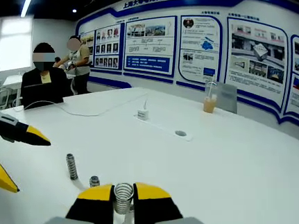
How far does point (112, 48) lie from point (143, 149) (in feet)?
10.512

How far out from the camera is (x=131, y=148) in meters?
0.381

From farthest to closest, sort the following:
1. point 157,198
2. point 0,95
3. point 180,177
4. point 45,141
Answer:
point 0,95 > point 180,177 > point 45,141 > point 157,198

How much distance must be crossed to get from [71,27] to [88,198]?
541.4 cm

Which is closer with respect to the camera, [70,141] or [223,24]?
[70,141]

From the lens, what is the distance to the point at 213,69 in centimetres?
193.1

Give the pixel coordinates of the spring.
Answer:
(123, 197)

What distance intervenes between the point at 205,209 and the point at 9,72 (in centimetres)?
501.2

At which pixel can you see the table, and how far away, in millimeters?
(232, 165), 345 millimeters

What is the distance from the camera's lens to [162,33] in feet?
7.387

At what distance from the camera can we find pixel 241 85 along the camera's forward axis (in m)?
1.721

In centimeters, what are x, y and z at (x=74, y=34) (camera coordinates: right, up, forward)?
(-244.5, 269.6, 401.6)

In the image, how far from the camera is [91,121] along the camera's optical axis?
0.504 meters

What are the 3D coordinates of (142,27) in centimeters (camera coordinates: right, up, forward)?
(-7.3, 161.1, 245.4)

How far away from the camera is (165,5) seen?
2.037 m

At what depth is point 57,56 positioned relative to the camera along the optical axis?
3.780m

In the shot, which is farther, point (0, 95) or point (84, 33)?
point (84, 33)

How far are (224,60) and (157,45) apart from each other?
46.56 inches

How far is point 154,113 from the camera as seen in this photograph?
2.228ft

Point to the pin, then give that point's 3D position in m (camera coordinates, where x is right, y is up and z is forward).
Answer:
(128, 222), at (-0.022, -0.151, 0.156)
